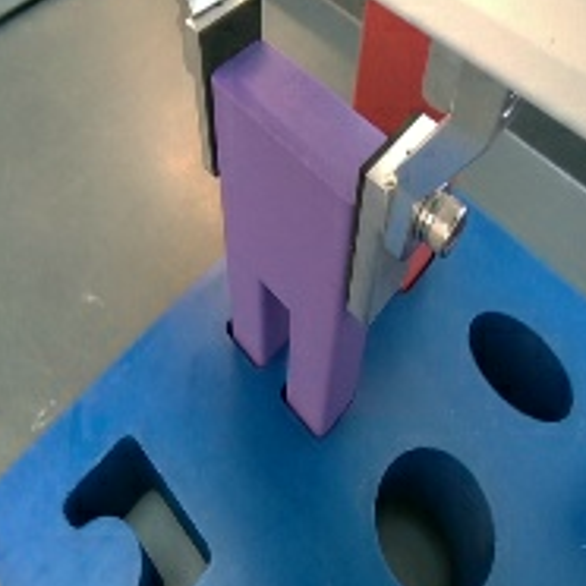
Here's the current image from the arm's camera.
Prompt: How far back from the lens is the board at pixel (200,414)?
Response: Roughly 191 millimetres from the viewpoint.

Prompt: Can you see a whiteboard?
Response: No

